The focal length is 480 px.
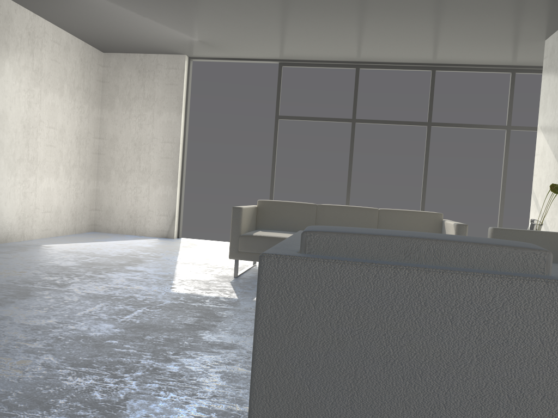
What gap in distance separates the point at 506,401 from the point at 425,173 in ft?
17.8

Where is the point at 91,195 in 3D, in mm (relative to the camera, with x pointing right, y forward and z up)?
(-2592, 6672, 192)

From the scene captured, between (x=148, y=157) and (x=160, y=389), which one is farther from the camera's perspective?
(x=148, y=157)

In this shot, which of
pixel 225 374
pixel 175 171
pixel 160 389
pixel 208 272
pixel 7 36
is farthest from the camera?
pixel 175 171

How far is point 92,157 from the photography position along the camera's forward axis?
663cm

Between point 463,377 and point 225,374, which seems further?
point 225,374

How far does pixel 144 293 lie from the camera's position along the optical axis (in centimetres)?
324

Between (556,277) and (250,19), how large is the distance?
4566 millimetres

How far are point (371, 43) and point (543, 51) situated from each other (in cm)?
189

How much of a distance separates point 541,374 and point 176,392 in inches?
47.1

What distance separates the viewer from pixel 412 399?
1.07 m

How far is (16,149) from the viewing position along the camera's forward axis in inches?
203

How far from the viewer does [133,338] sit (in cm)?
229

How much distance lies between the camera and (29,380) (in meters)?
1.73

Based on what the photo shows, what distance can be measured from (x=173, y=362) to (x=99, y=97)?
5565 millimetres

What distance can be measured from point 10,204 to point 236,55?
3.27 meters

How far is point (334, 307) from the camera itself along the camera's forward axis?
3.60 feet

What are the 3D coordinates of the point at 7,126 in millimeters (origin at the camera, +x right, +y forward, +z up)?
(-2808, 4995, 853)

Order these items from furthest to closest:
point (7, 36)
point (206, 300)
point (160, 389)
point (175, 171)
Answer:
point (175, 171), point (7, 36), point (206, 300), point (160, 389)

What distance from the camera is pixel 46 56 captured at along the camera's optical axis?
5.52m

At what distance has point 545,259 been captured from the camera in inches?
42.7

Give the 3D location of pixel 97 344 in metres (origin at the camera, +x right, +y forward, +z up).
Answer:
(-0.81, 2.16, -0.61)

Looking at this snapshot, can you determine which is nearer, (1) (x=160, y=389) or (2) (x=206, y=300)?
(1) (x=160, y=389)
